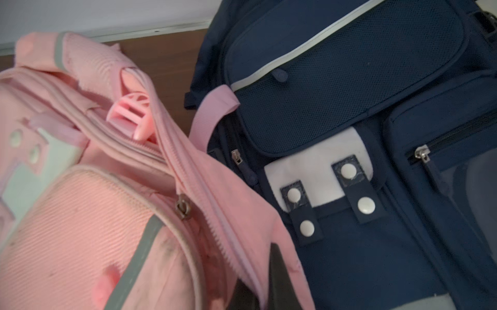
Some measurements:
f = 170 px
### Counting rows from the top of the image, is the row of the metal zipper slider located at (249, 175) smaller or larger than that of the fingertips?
smaller

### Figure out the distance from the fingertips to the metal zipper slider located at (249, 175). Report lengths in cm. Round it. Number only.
12

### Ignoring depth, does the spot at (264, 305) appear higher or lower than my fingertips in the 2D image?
lower

